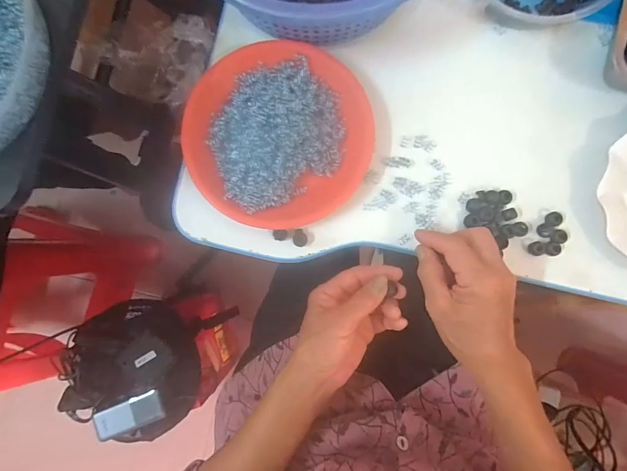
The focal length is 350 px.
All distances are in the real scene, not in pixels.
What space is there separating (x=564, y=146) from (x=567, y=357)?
78.5cm

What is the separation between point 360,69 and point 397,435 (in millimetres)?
388

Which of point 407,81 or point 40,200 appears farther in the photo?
point 40,200

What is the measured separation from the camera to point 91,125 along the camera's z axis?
75.5cm

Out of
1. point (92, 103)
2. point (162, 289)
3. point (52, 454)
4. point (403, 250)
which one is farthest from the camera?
point (52, 454)

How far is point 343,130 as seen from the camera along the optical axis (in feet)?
1.24

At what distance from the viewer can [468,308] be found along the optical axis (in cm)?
29.1

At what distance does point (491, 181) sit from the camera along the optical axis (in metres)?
0.38

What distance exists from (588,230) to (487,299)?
0.17 m

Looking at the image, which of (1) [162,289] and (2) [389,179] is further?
(1) [162,289]

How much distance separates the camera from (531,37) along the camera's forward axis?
0.39 m

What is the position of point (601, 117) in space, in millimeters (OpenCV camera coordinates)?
(309, -127, 375)

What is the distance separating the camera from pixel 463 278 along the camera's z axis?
0.971ft

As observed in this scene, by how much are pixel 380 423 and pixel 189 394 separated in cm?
42.2

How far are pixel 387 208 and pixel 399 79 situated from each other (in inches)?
5.73

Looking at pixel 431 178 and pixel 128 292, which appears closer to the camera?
pixel 431 178

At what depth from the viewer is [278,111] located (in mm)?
353

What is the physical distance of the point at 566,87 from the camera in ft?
1.27

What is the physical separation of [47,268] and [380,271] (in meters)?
1.09

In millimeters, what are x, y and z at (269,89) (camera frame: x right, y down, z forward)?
(-46, -152, 365)

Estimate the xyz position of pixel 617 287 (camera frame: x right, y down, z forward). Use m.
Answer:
(0.315, 0.054, 0.362)

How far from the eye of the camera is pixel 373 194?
383mm

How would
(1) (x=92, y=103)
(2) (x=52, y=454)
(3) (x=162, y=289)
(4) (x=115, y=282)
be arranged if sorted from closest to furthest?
(1) (x=92, y=103) < (4) (x=115, y=282) < (3) (x=162, y=289) < (2) (x=52, y=454)
